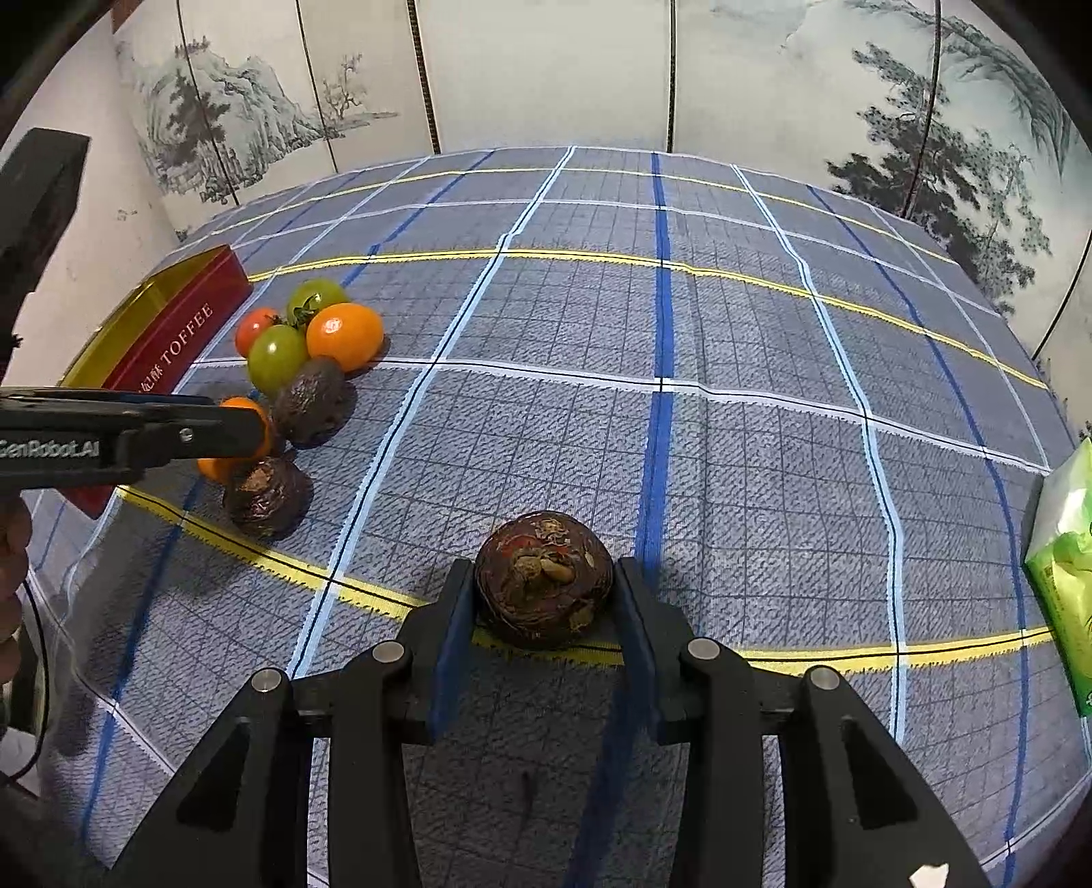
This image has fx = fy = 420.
Query: If an editor dragged the two together until they overlapped, respecting occlusion by depth, which of the dark brown wrinkled fruit at pixel (540, 568) or the red tomato at pixel (259, 319) would get covered? Return JSON.
Result: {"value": "the red tomato"}
Query: Does nudging the dark brown wrinkled fruit at pixel (540, 568) toward the right edge of the picture mean closing in on the red tomato at pixel (259, 319) sideways? Return JSON.
Result: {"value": "no"}
Query: If the arm is centered on the red tomato at pixel (259, 319) and needs to be centered on the dark brown wrinkled fruit at pixel (540, 568), does it move left or right in the camera view? Return JSON.
Result: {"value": "right"}
